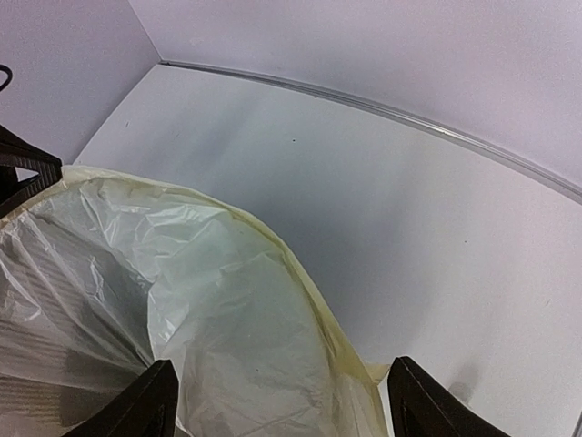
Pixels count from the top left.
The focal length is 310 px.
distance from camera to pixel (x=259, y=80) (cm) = 61.2
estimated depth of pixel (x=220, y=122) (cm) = 57.3
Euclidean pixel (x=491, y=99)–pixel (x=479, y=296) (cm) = 30.0
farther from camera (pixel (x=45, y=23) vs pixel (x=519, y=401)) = pixel (x=45, y=23)
